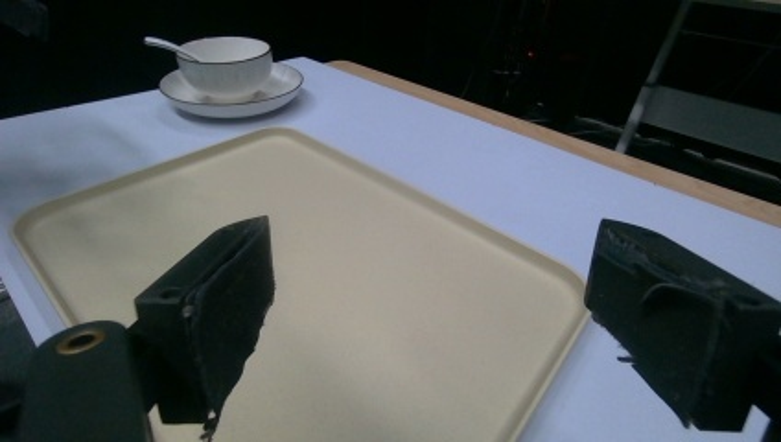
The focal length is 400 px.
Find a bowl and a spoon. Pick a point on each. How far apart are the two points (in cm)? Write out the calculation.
Bowl: at (229, 74), depth ≈ 46.5 cm
Spoon: at (174, 46), depth ≈ 48.3 cm
Offset across the image ≈ 8.5 cm
Depth offset = 48.3 - 46.5 = 1.8 cm
Distance = √(offset across the image² + depth offset²) = √(8.5² + 1.8²) = 8.7 cm
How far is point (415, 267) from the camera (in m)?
0.301
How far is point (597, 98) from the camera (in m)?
1.881
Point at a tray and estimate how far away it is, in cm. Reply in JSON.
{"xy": [426, 317], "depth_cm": 26.4}
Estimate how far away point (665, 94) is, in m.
1.506
